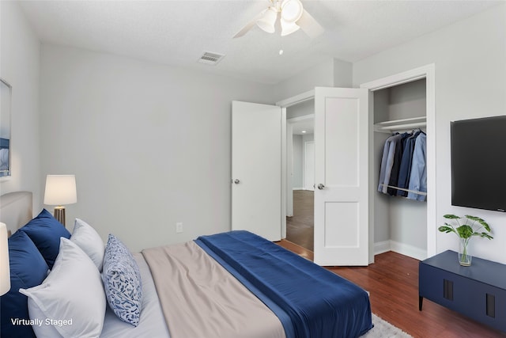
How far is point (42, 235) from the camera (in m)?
1.408
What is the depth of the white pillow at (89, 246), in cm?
156.5
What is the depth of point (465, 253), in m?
2.113
